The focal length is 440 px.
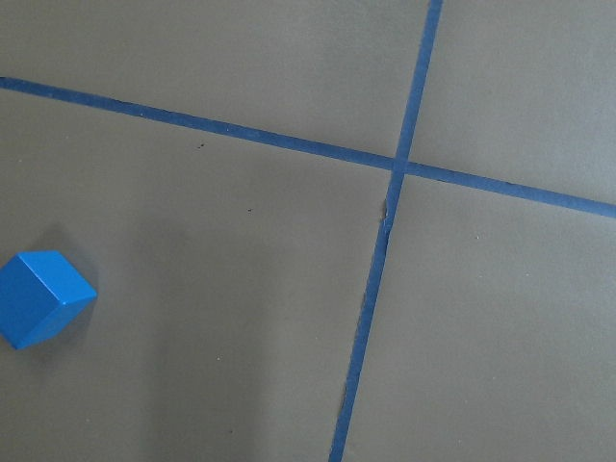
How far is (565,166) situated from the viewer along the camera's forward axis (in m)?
0.354

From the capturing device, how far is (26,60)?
0.361 metres

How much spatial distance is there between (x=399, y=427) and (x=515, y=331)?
0.392 feet

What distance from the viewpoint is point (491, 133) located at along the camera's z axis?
355 millimetres

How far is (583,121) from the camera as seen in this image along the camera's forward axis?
0.354m

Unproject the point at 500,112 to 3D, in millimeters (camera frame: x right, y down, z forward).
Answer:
(153, -94, 355)

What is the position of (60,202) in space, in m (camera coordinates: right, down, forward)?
(-0.202, -0.022, 0.360)

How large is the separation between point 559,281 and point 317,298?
19.3cm

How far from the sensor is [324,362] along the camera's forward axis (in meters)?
0.355

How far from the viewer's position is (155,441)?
356 mm

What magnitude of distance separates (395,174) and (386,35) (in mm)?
113

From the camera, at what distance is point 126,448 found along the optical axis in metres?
0.357

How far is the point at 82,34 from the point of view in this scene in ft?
1.184

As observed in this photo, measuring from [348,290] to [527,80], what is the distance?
0.220m

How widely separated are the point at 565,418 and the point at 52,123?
475 millimetres

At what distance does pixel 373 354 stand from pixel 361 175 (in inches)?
5.64

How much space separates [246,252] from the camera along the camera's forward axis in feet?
1.171

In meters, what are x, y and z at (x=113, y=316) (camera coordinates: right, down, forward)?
(-0.158, 0.070, 0.359)
